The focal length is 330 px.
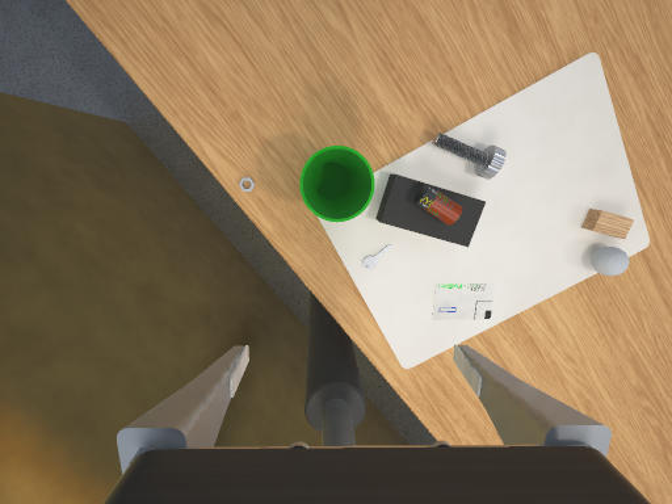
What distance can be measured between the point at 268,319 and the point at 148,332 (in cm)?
42.7

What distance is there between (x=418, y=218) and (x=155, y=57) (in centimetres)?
35.1

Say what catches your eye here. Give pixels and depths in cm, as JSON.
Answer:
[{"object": "block", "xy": [607, 223], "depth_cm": 42.7}, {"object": "cup", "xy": [336, 184], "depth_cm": 40.7}, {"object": "bolt", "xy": [483, 160], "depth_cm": 39.1}, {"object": "battery", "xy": [437, 205], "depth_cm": 37.1}, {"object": "nut", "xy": [242, 184], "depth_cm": 39.8}, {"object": "key", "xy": [374, 259], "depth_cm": 43.5}]

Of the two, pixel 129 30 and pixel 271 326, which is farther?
pixel 271 326

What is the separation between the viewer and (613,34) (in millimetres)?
392

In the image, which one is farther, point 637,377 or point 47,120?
point 47,120

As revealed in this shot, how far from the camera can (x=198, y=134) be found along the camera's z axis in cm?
38.9

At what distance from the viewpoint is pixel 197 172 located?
99.2cm

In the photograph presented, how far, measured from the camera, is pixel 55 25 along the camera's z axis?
87.5cm

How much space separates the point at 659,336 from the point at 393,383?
0.418 metres

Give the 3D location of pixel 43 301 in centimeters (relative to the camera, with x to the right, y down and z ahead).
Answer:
(-35.0, 5.9, 39.3)

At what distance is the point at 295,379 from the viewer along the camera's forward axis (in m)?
0.822

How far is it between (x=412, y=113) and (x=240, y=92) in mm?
206

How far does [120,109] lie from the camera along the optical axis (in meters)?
0.935

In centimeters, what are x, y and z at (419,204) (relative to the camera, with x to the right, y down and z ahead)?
(9.6, -5.5, 37.5)

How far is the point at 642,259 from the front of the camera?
0.469 m

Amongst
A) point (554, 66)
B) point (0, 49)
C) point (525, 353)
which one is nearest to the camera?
point (554, 66)

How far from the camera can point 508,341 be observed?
488mm
